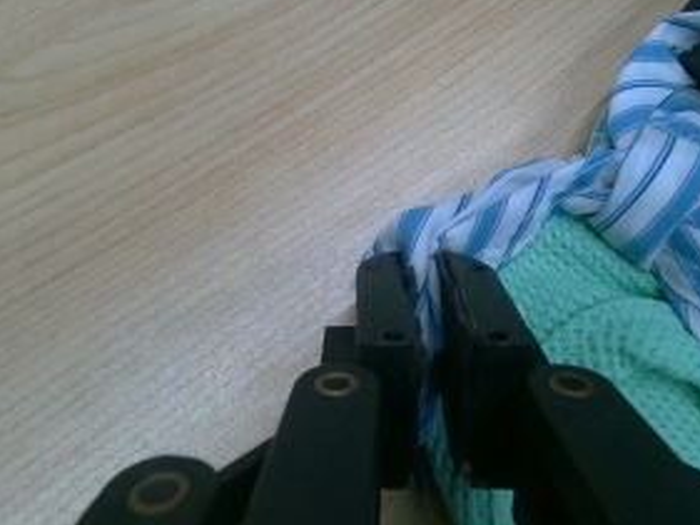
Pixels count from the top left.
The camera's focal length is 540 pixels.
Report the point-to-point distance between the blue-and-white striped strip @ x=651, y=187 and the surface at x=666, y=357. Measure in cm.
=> 3.2 centimetres
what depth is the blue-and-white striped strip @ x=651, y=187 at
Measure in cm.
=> 9.9 centimetres
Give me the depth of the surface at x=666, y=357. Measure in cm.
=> 8.8 centimetres
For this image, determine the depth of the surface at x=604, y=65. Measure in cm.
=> 13.5 centimetres
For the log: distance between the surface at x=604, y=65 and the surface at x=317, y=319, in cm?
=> 9.7 centimetres
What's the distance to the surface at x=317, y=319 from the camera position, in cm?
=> 11.1 centimetres
